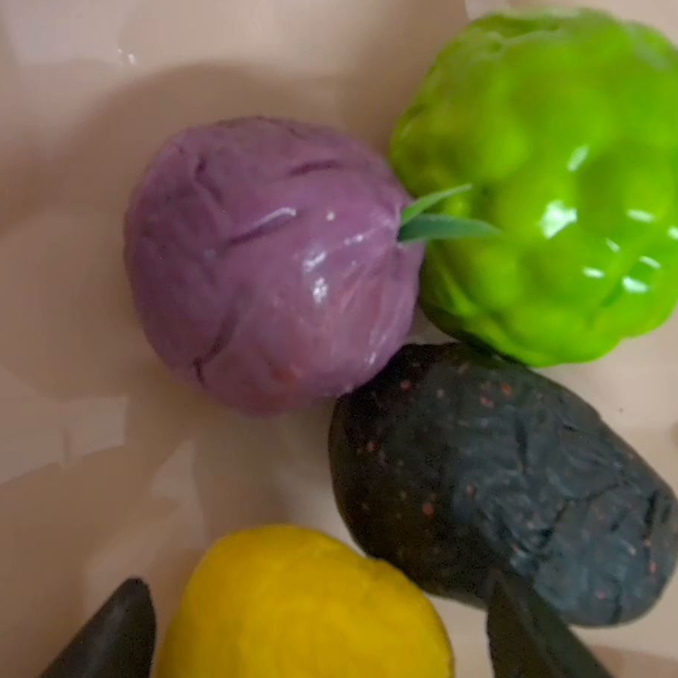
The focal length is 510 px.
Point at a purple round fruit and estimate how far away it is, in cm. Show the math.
Position in the image: (271, 268)
Edges: (133, 296), (398, 230)
Span in the image = √((398 − 133)² + (296 − 230)²) = 273 px
Physical span ≈ 4.7 cm
Depth = focal length × physical span / span in the image = 510 × 4.7 / 273 = 8.8 cm
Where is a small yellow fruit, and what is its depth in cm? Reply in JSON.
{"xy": [306, 659], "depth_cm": 7.4}
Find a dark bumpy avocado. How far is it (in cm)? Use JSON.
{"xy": [486, 477], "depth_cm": 9.7}
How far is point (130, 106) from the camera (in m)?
0.099
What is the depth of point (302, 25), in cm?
11.7
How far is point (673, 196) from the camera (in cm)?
9.0
